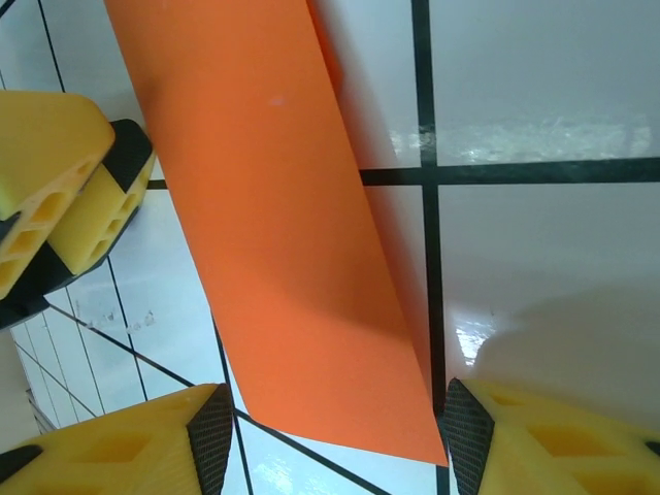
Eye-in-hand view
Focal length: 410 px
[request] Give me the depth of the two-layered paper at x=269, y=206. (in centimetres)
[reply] 12.0 cm
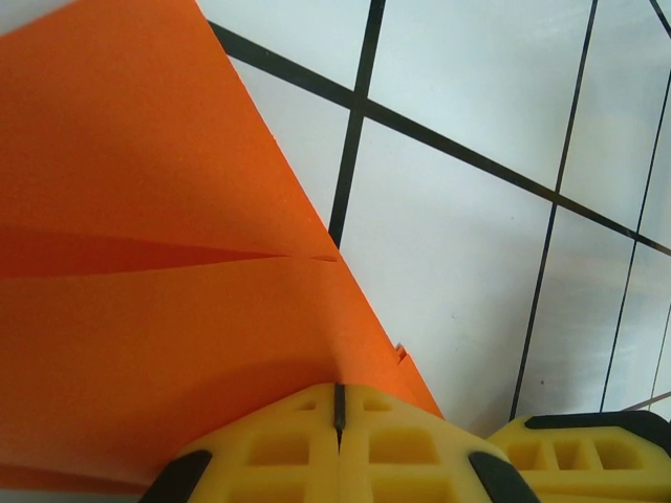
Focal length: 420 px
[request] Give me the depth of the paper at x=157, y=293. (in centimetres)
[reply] 6.6 cm
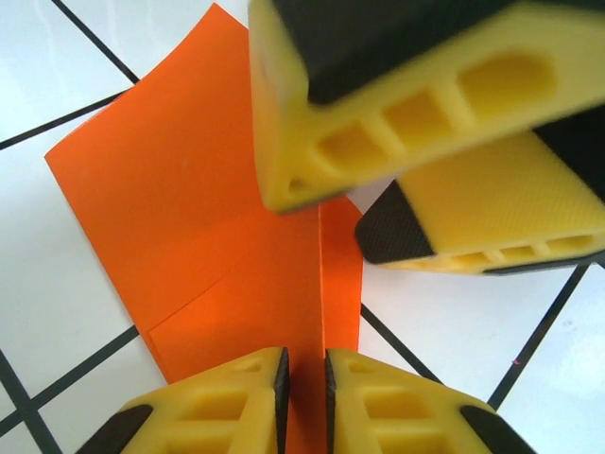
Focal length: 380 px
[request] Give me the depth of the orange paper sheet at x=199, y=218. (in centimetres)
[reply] 14.1 cm
